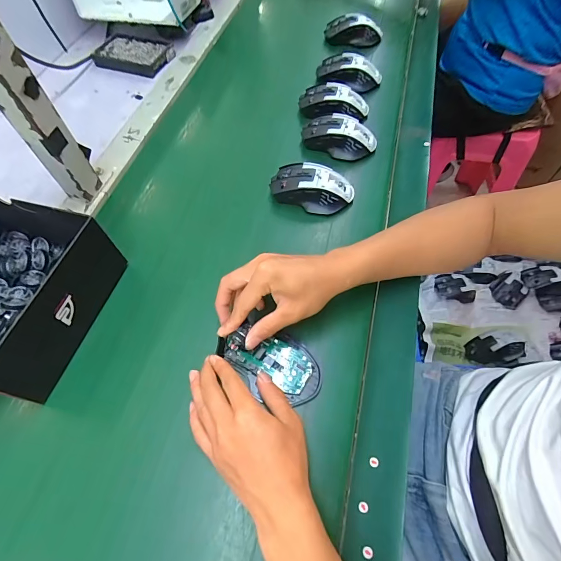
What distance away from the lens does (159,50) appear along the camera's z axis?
26.27 inches

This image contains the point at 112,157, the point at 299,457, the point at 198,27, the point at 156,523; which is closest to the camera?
the point at 299,457

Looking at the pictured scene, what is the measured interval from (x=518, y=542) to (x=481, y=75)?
0.964 meters

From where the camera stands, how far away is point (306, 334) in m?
0.391

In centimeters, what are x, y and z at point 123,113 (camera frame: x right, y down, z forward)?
(-27.5, -29.3, 59.8)

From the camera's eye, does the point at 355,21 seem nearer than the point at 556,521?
No

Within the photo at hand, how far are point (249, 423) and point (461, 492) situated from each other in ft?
0.985

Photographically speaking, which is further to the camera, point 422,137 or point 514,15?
point 514,15

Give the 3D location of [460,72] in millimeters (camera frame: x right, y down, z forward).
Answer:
(473, -545, 893)

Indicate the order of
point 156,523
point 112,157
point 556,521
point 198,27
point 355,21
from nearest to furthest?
1. point 556,521
2. point 156,523
3. point 112,157
4. point 355,21
5. point 198,27

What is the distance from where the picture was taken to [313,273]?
33.8 cm

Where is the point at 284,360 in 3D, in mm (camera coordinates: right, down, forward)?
(5, 87, 368)

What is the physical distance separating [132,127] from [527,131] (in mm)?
1011

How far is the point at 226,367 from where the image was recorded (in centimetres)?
34.1

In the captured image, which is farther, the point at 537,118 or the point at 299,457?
the point at 537,118

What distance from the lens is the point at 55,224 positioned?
1.316ft

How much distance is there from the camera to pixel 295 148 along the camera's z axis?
3.909ft

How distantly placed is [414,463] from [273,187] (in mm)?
433

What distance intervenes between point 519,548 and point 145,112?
0.789 metres

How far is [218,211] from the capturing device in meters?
1.312

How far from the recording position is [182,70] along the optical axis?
65.7cm

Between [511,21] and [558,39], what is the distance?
0.116 m

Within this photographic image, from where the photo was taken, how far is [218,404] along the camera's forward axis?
316 millimetres
